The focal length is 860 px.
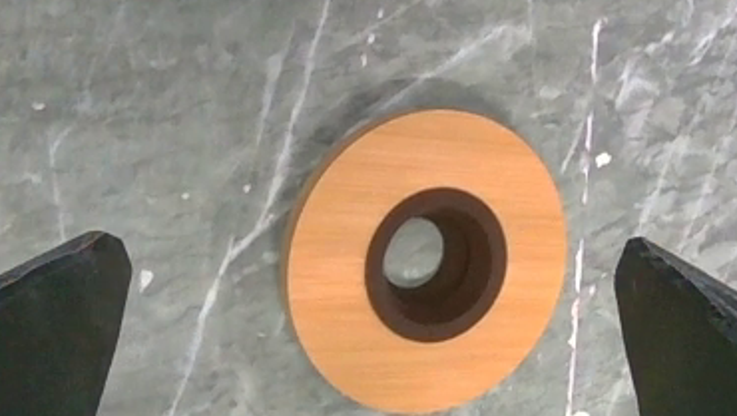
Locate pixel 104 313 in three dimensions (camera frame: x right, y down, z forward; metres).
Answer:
(-0.043, 0.017, 0.144)

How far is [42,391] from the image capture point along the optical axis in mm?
119

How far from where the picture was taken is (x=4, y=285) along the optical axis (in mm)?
115

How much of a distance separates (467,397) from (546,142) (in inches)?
4.51

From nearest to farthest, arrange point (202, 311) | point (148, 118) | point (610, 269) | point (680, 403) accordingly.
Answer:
point (680, 403), point (148, 118), point (202, 311), point (610, 269)

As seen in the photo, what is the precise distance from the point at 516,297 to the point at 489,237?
0.098 ft

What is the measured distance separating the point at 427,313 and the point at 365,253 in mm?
41

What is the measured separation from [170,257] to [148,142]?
44mm

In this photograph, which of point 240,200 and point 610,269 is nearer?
point 240,200

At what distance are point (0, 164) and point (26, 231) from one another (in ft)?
0.08

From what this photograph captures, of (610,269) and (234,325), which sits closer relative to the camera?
(234,325)

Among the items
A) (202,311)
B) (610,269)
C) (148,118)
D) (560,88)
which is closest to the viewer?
(148,118)

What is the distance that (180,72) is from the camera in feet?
1.02

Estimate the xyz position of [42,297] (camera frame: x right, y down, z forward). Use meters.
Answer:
(-0.044, 0.012, 0.119)

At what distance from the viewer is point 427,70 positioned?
0.35 metres

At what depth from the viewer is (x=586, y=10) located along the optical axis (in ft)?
1.22

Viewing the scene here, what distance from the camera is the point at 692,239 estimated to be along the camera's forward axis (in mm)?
418

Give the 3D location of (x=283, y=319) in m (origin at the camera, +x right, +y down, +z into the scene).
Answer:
(-0.033, 0.043, 0.343)

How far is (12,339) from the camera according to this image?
0.363ft

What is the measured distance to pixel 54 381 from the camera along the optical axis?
12.3cm

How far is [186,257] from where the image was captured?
0.32 metres

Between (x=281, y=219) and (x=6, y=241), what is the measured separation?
9.7 cm
